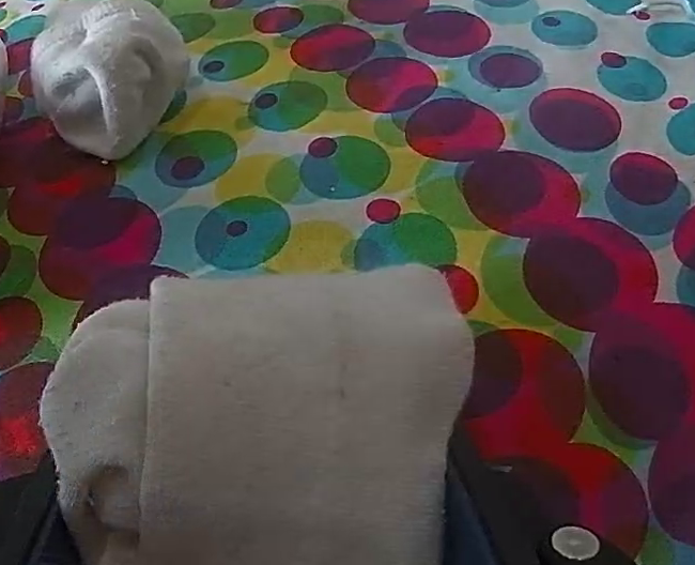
<question>What's the distance from my viewpoint to the spot at pixel (320, 55)?</question>
<answer>21.4 centimetres</answer>
<question>Between the spot at pixel (585, 453) and the spot at pixel (474, 533), which is further from where the shot was taken?</question>
<answer>the spot at pixel (585, 453)</answer>
<question>How distant is the spot at pixel (555, 20) from the spot at pixel (506, 242)?</question>
<answer>10.7 centimetres</answer>
